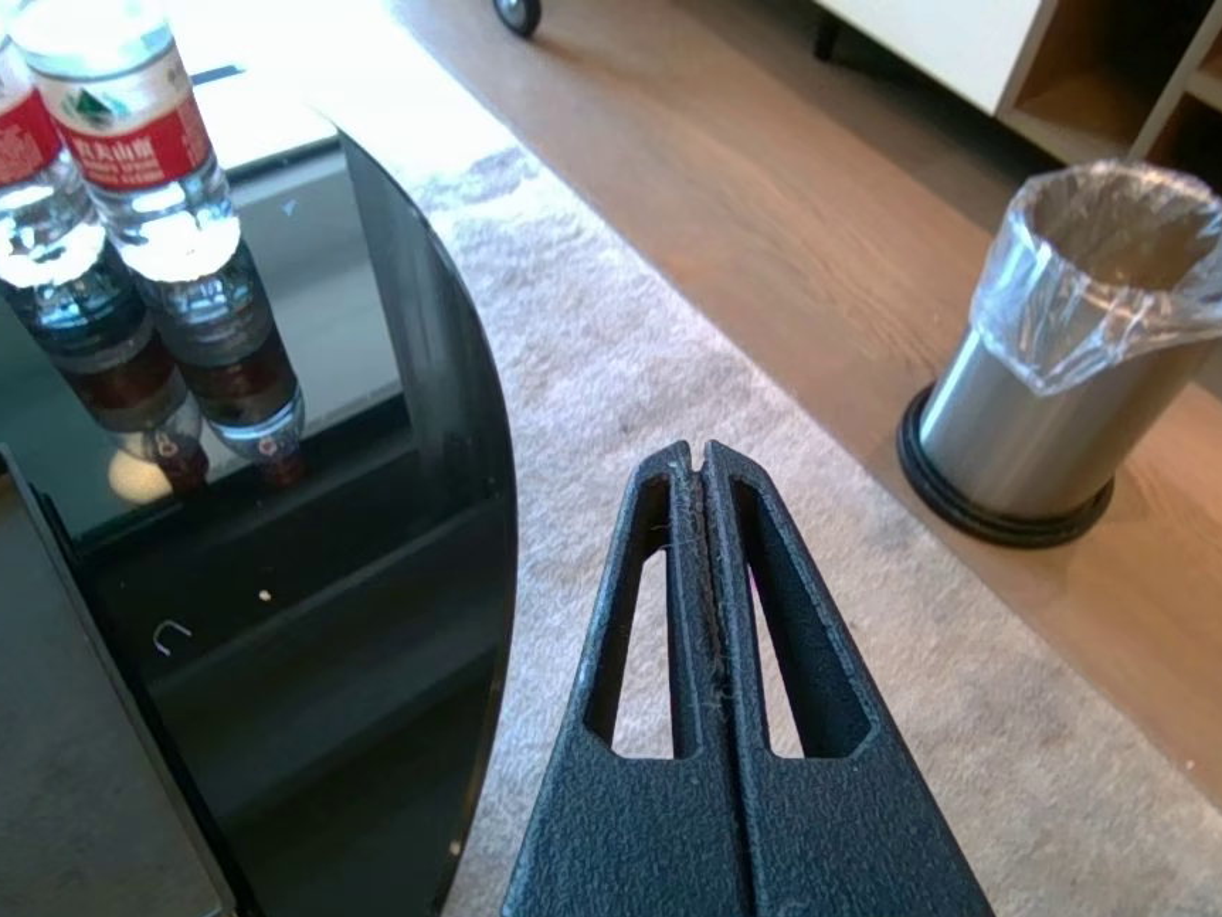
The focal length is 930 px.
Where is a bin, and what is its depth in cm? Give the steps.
Location: (1117, 221)
Edge pixels: (1001, 226), (1181, 386)
Span in pixels = √((1181 - 1001)² + (386 - 226)²) = 241 px
True span ≈ 20.2 cm
Depth = focal length × true span / span in pixels = 930 × 20.2 / 241 = 78.0 cm
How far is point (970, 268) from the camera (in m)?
1.211
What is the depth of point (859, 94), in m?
1.423
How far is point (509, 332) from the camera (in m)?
1.094
